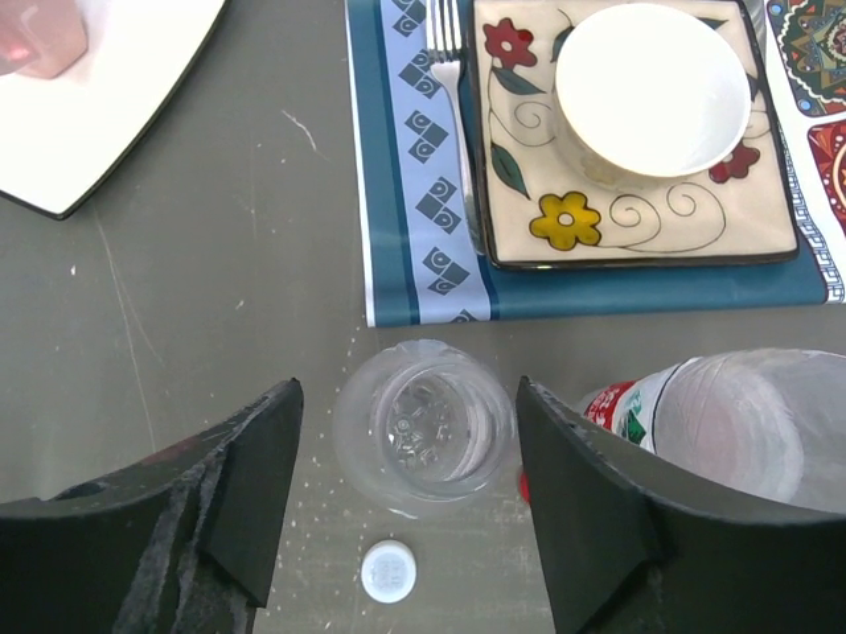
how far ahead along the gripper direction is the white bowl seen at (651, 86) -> Along where the gripper points, the separation between its tips and the white bowl seen at (651, 86) is 9.8 inches.
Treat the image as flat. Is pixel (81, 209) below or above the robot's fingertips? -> Pixel (81, 209) appears above the robot's fingertips in the image.
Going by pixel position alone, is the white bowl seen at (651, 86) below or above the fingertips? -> In the image, the white bowl seen at (651, 86) is above the fingertips.
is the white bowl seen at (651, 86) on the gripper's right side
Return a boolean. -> true
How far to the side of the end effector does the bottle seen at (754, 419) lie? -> Measured sideways from the fingers, the position of the bottle seen at (754, 419) is 4.4 inches to the right.
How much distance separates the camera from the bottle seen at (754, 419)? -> The bottle seen at (754, 419) is at a depth of 6.6 inches.
